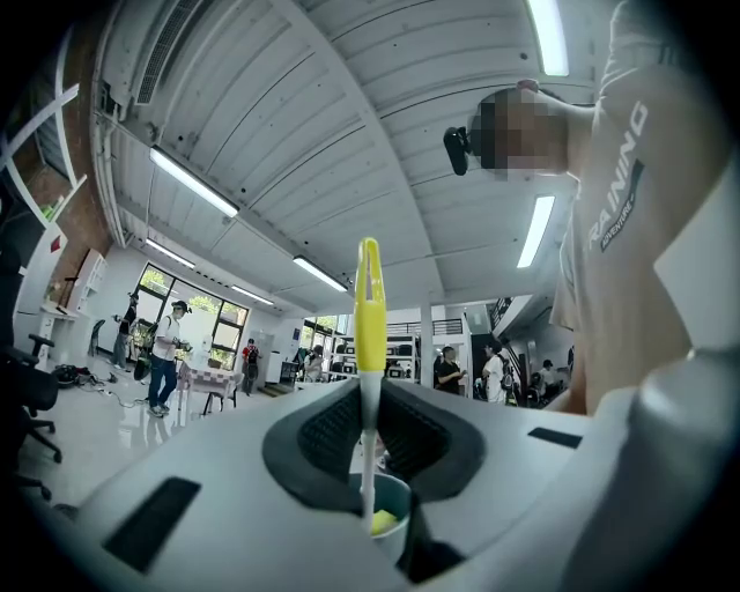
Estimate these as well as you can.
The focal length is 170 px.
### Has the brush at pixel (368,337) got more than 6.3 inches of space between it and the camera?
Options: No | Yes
No

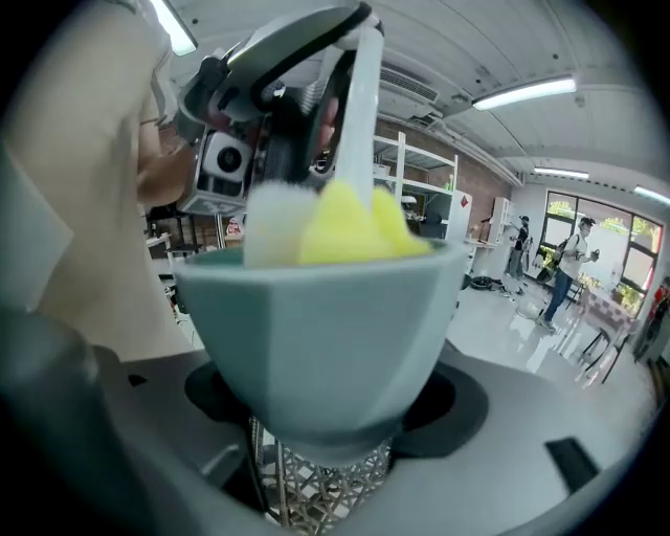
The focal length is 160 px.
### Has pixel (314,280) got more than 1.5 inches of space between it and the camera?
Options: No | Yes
Yes

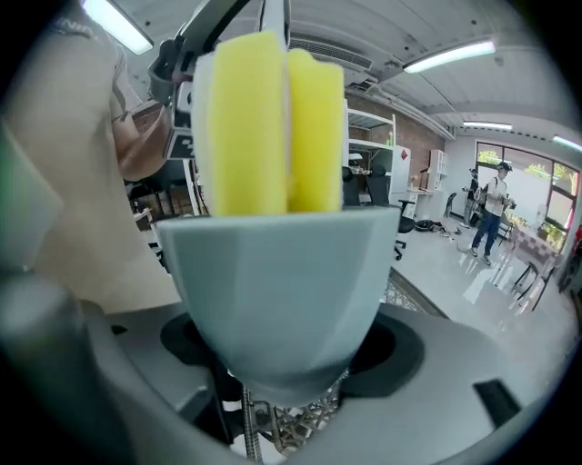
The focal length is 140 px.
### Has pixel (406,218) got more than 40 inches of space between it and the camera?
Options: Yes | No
Yes

